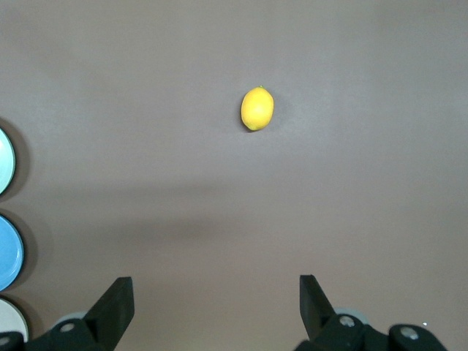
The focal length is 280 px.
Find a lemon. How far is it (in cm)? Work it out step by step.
Location: (257, 102)
Edges: (257, 87), (257, 129)
Apparent span = 129 − 87 = 42 px
Physical span ≈ 8.2 cm
Distance = focal length × physical span / apparent span = 280 × 8.2 / 42 = 54.7 cm
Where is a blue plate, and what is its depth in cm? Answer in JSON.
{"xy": [12, 251], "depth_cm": 61.5}
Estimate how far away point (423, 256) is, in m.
0.635
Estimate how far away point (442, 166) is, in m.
0.612
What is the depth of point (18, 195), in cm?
61.4
